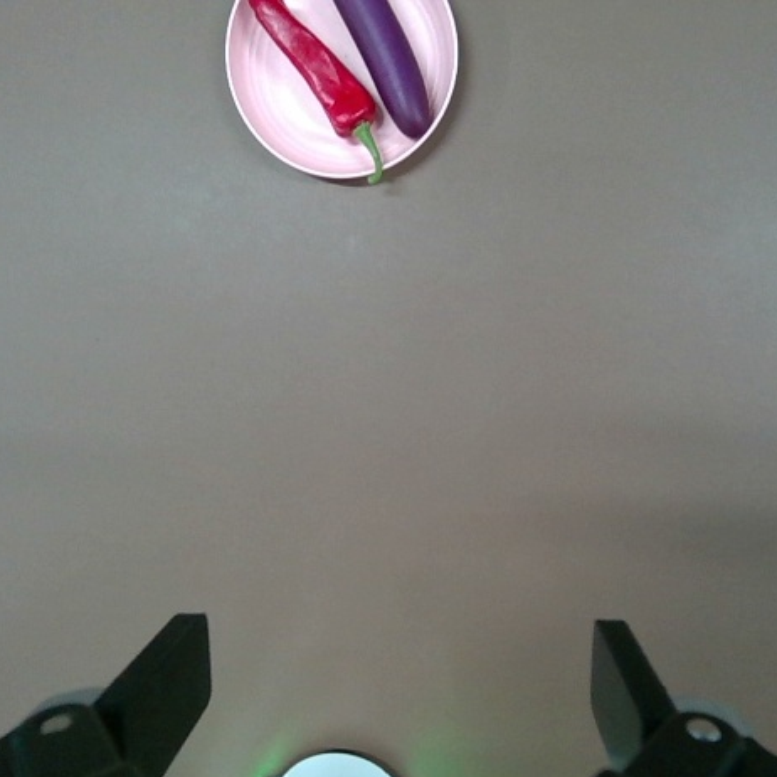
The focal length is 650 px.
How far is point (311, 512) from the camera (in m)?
0.641
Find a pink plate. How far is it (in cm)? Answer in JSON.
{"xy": [278, 108], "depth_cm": 57.3}
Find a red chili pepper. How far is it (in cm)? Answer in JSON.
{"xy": [348, 105], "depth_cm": 53.9}
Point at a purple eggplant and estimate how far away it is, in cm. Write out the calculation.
Location: (375, 29)
Endpoints: (370, 72), (411, 52)
Span in pixels = sqrt((411 - 370)**2 + (72 - 52)**2) = 46 px
Actual span ~ 3.7 cm
Depth = focal length * actual span / span in pixels = 650 * 3.7 / 46 = 52.3 cm
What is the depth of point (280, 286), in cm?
60.6
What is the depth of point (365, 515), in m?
0.639
